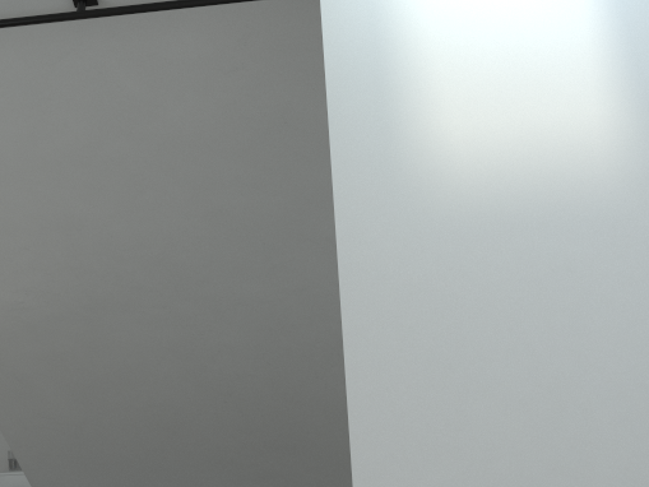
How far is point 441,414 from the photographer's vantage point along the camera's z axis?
3591 mm

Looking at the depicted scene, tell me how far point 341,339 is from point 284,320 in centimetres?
40

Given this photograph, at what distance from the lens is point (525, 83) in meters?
3.70

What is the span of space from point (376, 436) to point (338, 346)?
3700mm

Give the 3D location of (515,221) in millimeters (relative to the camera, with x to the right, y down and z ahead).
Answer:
(603, -69, 3647)

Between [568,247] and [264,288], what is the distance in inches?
136

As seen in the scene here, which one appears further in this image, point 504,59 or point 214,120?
point 214,120

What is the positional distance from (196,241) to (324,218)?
76cm

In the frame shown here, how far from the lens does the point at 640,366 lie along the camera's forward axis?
140 inches

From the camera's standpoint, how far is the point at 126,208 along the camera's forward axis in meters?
6.36

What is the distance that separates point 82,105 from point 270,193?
1.16 metres

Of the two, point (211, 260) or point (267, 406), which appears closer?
point (211, 260)

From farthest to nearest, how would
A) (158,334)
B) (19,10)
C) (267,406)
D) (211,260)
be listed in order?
(267,406), (158,334), (211,260), (19,10)

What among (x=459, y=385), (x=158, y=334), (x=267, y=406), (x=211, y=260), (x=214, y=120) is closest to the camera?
(x=459, y=385)

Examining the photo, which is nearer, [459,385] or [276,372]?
[459,385]

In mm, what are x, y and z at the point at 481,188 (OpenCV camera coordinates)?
(498, -176, 3667)

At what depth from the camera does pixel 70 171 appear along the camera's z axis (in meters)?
6.15

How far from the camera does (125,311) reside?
7.03 metres

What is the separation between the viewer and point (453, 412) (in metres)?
3.59

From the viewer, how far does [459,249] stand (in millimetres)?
3649

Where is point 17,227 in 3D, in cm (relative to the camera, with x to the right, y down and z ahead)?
(-179, -9, 647)

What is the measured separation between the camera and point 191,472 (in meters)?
8.41

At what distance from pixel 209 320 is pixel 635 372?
392 centimetres
